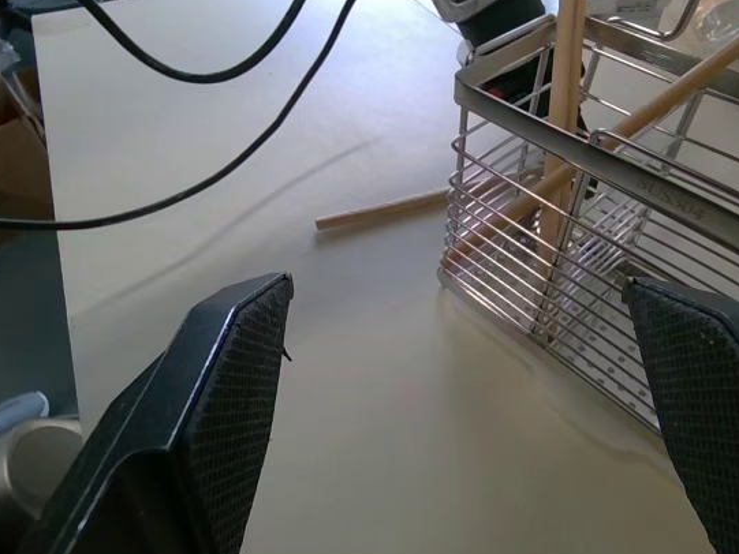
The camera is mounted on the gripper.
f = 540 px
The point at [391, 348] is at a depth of 298 mm.
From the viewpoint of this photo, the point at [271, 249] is 350 mm away.
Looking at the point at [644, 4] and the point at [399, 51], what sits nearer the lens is the point at [644, 4].
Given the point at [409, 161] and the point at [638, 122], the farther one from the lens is the point at [409, 161].
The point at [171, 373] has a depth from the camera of 65 mm.
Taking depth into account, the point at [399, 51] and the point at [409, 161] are 170 mm apart.
